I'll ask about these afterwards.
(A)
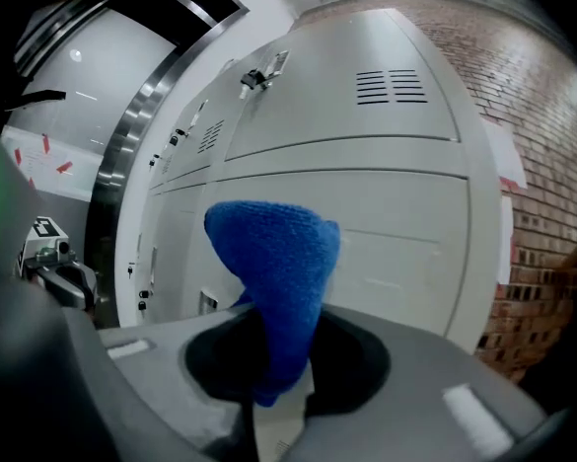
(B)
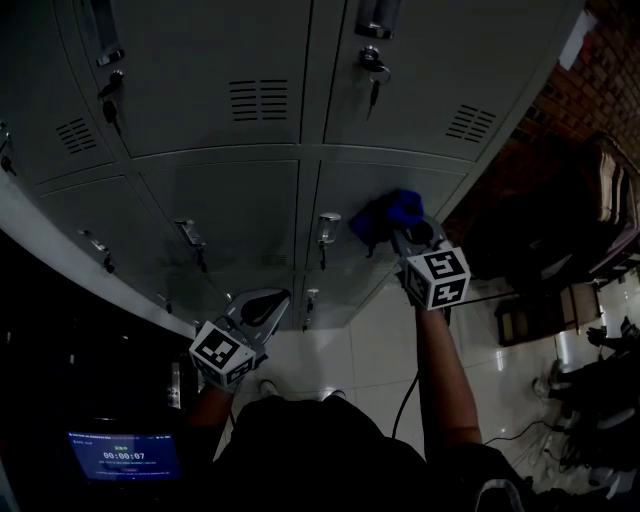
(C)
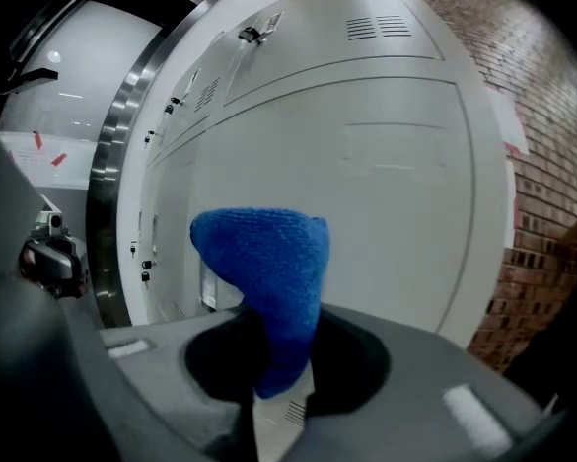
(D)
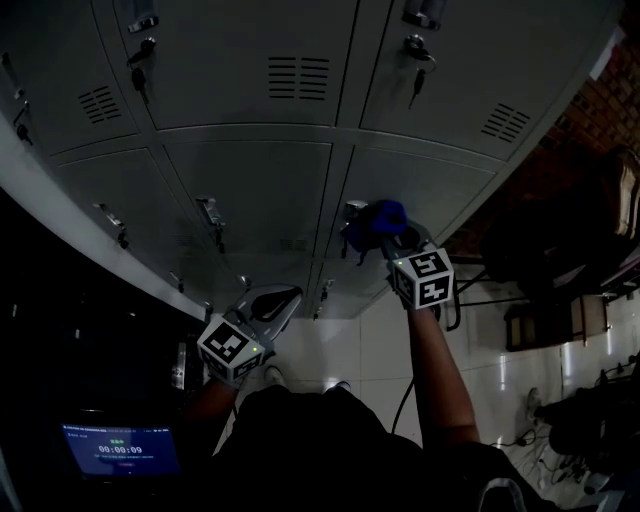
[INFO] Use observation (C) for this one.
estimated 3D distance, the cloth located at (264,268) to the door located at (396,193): 90 mm
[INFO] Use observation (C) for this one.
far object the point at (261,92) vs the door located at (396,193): the point at (261,92)
